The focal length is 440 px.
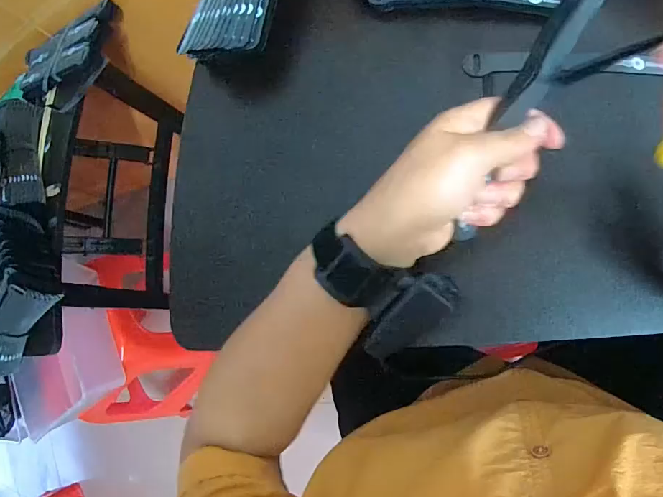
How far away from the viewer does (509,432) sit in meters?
0.263

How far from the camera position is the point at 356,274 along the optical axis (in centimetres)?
26.0

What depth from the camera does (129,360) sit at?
2.745 feet

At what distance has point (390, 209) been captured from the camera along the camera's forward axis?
0.830 feet

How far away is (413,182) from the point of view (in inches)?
9.82

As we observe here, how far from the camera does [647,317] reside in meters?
0.278

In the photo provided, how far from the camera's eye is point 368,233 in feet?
0.846

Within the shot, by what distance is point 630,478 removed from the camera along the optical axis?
18.6cm

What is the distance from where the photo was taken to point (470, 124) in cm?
25.7
